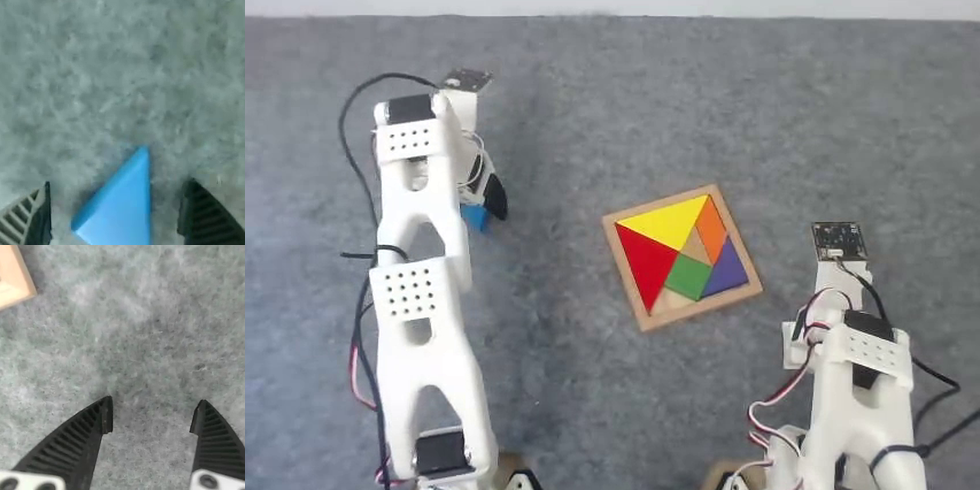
- distance camera to the blue triangle at pixel [119, 217]: 4.5 inches
- the blue triangle at pixel [119, 217] to the spot at pixel [70, 39] dist: 2.1 inches
- viewer distance to the spot at pixel [70, 39]: 3.9 inches
- the spot at pixel [10, 104] to the spot at pixel [224, 82] straight line: 2.4 inches
